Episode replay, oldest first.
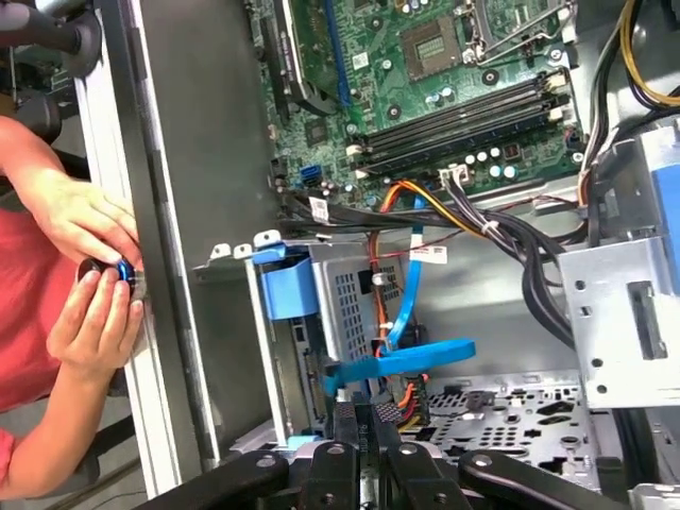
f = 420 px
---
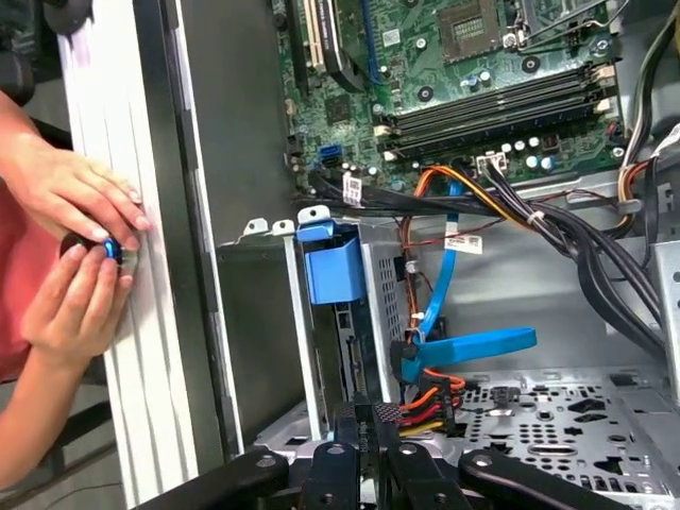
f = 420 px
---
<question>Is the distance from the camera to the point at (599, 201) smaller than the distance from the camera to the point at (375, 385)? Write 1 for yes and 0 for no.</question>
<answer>0</answer>
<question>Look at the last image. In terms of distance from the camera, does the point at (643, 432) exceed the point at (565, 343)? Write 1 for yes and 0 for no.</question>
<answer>0</answer>
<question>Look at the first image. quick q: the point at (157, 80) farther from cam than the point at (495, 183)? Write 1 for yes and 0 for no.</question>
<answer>0</answer>
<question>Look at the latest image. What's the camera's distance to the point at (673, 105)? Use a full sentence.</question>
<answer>The point at (673, 105) lies at roughly 27.3 centimeters from the camera.</answer>
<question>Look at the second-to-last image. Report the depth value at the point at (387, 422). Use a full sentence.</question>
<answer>The distance from the camera to the point at (387, 422) is 14.2 centimeters.</answer>
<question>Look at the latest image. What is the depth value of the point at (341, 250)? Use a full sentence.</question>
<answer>In camera coordinates, the point at (341, 250) has a depth of 20.6 centimeters.</answer>
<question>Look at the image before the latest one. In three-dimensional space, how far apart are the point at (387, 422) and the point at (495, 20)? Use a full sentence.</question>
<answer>The point at (495, 20) lies at a distance from the point at (387, 422) of about 29.6 centimeters.</answer>
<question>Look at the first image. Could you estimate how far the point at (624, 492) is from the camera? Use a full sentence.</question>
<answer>From the lens, the point at (624, 492) is about 15.3 centimeters away.</answer>
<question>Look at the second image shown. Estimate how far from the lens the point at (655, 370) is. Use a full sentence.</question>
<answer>The point at (655, 370) lies at roughly 28.9 centimeters from the camera.</answer>
